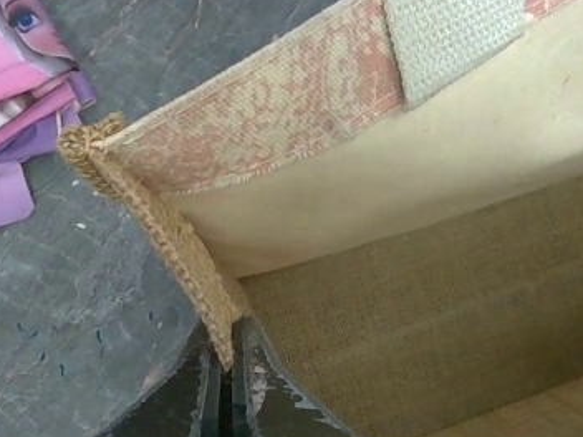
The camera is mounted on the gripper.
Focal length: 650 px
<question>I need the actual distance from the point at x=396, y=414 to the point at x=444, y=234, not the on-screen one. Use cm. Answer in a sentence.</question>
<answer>Going straight from the point at x=396, y=414 to the point at x=444, y=234 covers 10.4 cm.</answer>
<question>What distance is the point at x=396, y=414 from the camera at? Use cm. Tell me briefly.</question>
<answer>The camera depth at the point at x=396, y=414 is 35.2 cm.</answer>
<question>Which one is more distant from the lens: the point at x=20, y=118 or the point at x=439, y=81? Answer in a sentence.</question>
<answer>Of the point at x=20, y=118 and the point at x=439, y=81, the camera is farther from the point at x=20, y=118.</answer>
